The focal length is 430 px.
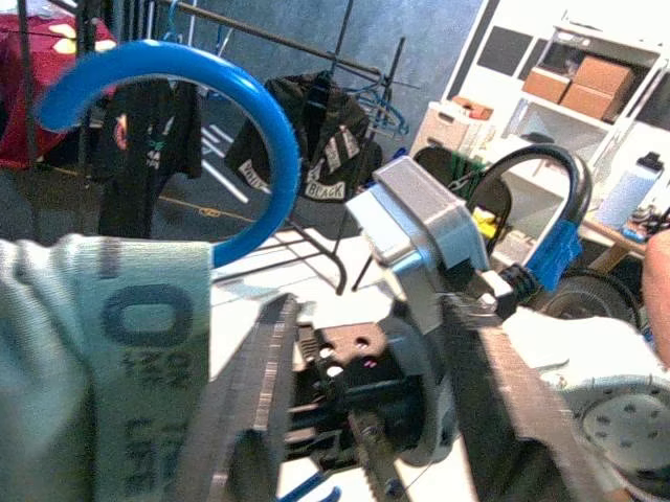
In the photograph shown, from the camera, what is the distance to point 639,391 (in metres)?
0.198

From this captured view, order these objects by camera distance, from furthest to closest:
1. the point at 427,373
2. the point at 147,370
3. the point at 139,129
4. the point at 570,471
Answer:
the point at 139,129
the point at 427,373
the point at 147,370
the point at 570,471

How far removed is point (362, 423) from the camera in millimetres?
144

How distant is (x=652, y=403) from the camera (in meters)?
0.199

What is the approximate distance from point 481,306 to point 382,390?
0.070 metres

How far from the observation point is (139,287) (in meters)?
0.104

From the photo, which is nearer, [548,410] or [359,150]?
[548,410]

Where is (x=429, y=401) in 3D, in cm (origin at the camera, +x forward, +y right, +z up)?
(15.3, 3.4, -5.6)

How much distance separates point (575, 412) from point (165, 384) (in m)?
0.191

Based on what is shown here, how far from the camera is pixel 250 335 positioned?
0.284 ft

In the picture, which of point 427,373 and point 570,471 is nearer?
point 570,471

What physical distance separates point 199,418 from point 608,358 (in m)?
0.203

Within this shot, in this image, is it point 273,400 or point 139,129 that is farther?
point 139,129

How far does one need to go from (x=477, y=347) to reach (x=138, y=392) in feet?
0.270

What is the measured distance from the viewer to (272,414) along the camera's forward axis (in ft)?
0.229

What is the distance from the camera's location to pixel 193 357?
0.109 m

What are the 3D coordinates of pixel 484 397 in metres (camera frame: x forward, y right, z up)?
(0.076, 0.027, -0.027)

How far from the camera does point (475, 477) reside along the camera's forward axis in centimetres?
8.0

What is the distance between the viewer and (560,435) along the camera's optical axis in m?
0.063

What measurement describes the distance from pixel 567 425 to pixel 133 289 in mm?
95

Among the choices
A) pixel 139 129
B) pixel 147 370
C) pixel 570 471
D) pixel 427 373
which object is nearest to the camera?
pixel 570 471

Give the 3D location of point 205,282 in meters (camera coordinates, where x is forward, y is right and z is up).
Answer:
(0.109, -0.033, -0.009)
